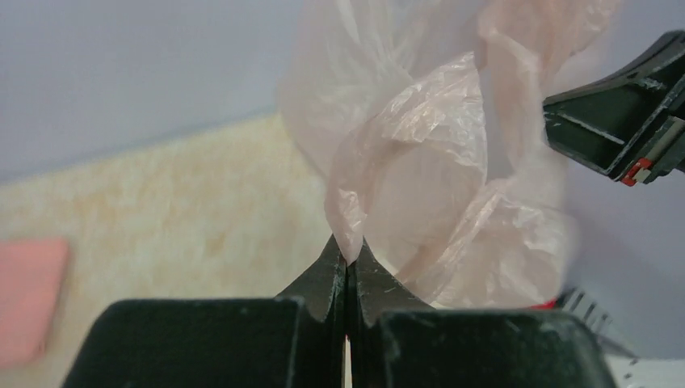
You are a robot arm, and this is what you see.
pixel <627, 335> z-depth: 74.2 cm
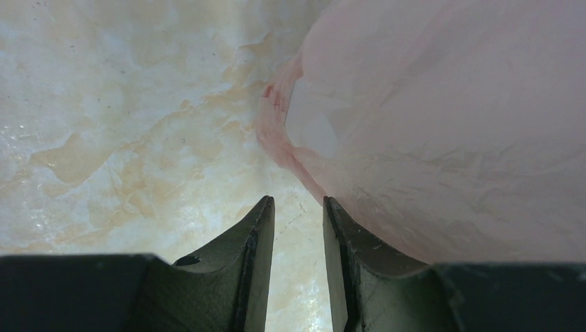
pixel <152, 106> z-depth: 20.3 cm
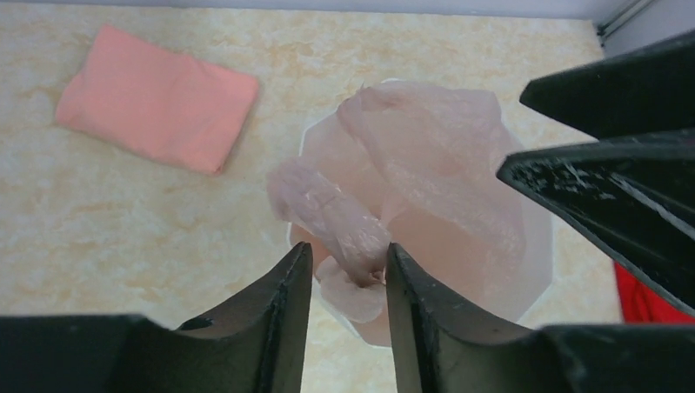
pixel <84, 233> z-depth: 48.8 cm
